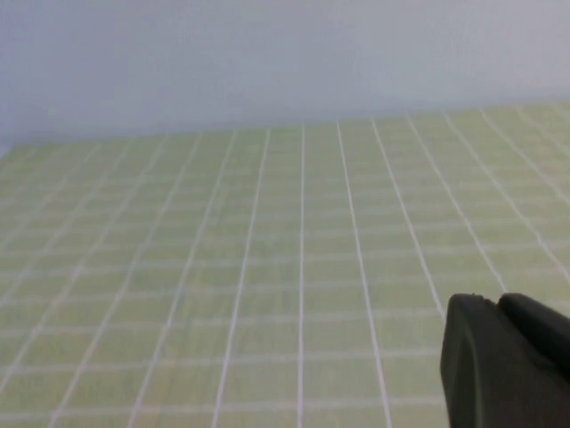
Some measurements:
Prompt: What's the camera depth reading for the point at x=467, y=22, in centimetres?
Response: 67.7 cm.

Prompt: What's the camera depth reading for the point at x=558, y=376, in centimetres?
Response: 8.0 cm.

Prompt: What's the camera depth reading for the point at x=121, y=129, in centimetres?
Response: 75.8 cm.

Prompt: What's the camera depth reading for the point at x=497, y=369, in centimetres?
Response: 8.1 cm.

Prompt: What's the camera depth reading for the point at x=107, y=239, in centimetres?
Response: 50.7 cm.

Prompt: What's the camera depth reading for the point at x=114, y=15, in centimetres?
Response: 67.5 cm.

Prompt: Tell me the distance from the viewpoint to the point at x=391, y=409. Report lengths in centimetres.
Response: 30.0 cm.

